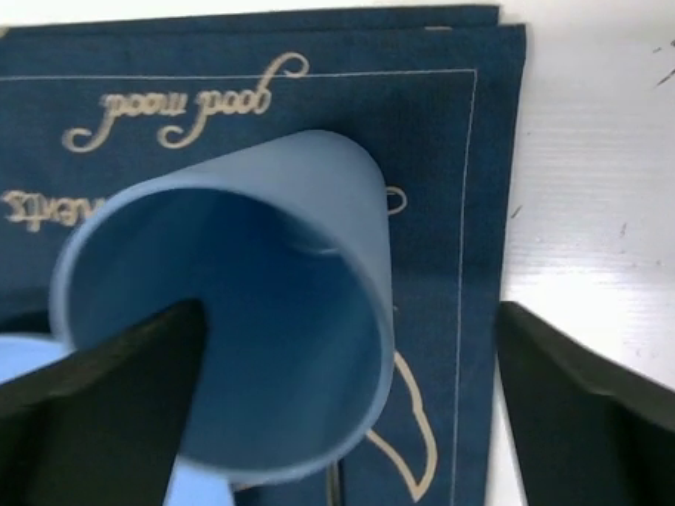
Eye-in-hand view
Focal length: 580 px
> I want to know how far the point at (173, 18) is from the camera.
242 mm
> How much more distant than the point at (65, 404) is the point at (516, 98)?
145 mm
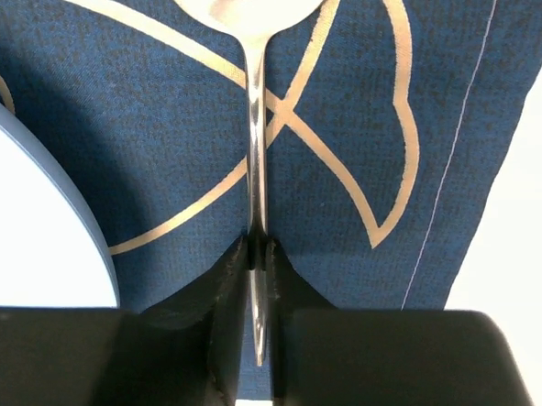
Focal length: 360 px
> I want to know how far the spoon at (256, 121) is from the camera.
114 mm
> How much more distant than the point at (201, 67) is the point at (121, 236)?
37 mm
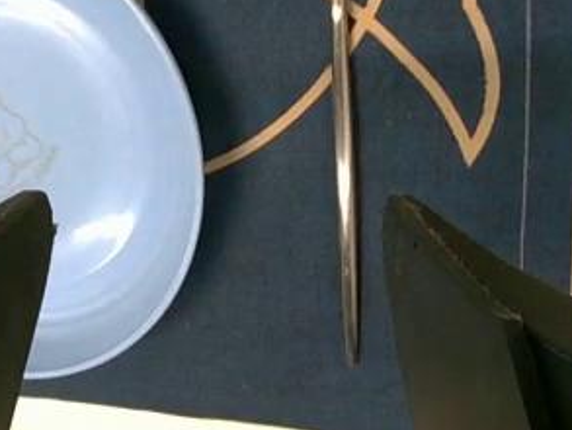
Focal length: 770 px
> I want to know how far the spoon at (340, 120) is from the camera.
286 mm
